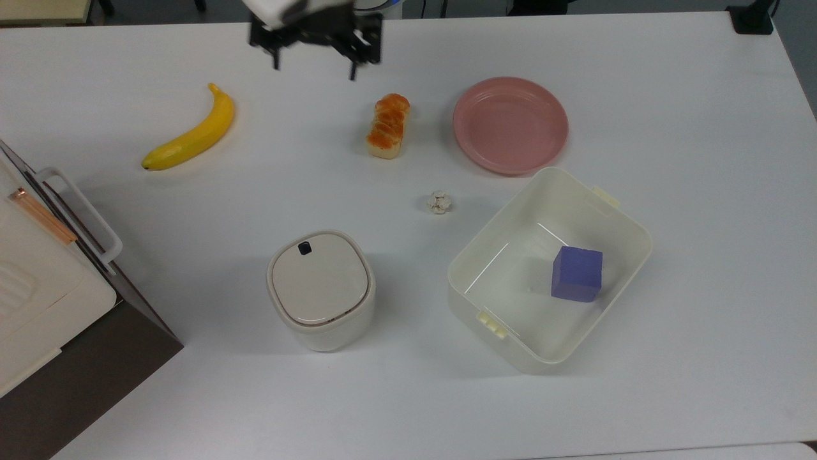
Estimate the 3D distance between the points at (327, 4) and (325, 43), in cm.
9.5
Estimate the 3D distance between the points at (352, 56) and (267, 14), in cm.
17.3
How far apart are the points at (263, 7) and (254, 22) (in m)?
0.127
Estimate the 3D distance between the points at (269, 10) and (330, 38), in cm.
12.9
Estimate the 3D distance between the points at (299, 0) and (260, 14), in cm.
3.7
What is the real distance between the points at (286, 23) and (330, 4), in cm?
8.7
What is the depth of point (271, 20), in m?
0.512
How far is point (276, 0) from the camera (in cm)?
49.7
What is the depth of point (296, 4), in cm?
51.7
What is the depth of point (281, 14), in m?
0.514
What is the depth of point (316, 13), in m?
0.560
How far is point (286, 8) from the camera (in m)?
0.513
